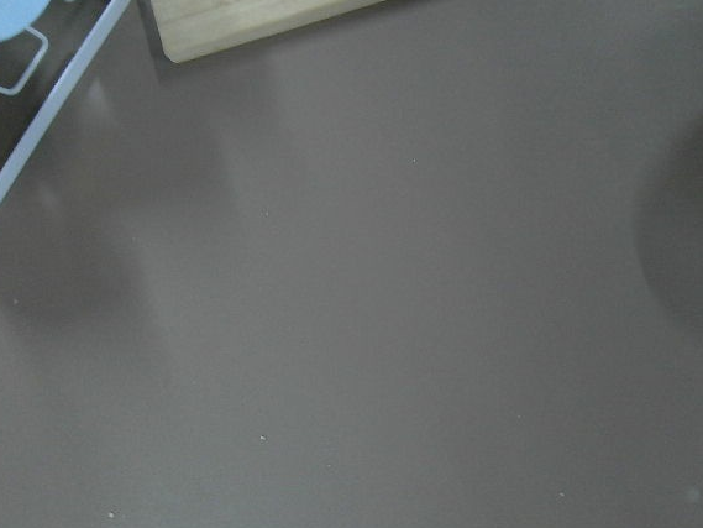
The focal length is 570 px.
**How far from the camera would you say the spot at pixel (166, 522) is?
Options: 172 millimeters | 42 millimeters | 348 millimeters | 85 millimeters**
348 millimeters

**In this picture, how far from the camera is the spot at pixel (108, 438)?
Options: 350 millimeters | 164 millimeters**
350 millimeters

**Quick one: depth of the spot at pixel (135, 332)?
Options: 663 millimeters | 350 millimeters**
350 millimeters

